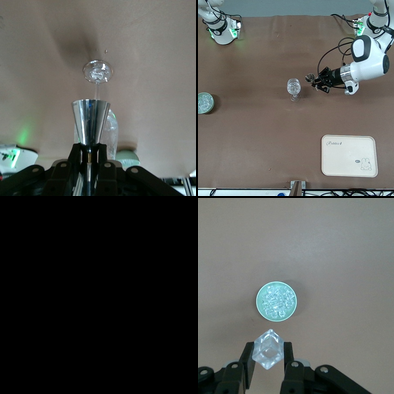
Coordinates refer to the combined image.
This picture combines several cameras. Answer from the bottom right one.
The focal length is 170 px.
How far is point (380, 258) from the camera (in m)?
0.587
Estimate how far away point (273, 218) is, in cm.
58.2
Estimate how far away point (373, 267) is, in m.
0.591
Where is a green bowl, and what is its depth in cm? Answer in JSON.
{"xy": [275, 300], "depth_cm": 58.0}
